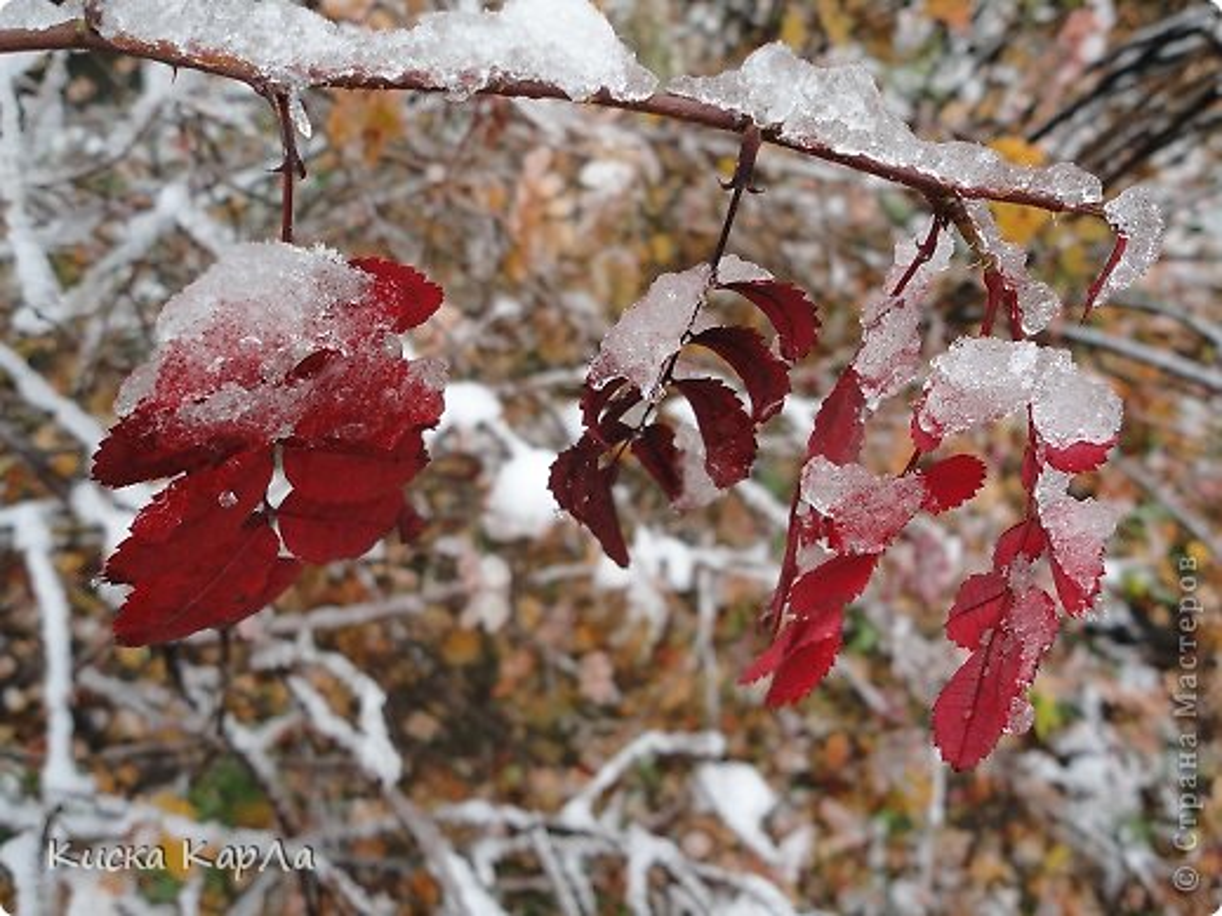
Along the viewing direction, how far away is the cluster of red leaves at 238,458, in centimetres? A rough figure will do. 33
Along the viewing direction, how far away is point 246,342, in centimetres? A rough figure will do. 32
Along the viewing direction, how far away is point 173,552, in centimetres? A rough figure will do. 33
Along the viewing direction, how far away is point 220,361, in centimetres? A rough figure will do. 32
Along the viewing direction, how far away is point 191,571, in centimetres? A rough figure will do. 33
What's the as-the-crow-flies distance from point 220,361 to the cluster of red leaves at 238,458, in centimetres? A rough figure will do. 2
